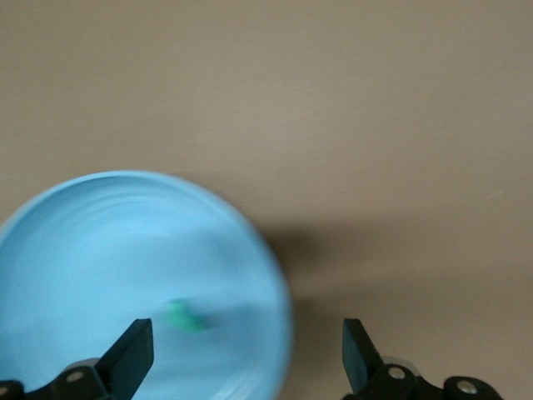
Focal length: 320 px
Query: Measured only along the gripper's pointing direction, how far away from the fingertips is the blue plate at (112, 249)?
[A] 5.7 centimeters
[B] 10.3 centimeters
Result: [A]
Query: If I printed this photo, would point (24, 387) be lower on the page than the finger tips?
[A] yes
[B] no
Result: [A]
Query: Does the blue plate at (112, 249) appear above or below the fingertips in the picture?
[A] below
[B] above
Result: [B]
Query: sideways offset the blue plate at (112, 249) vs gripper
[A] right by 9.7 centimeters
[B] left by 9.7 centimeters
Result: [B]
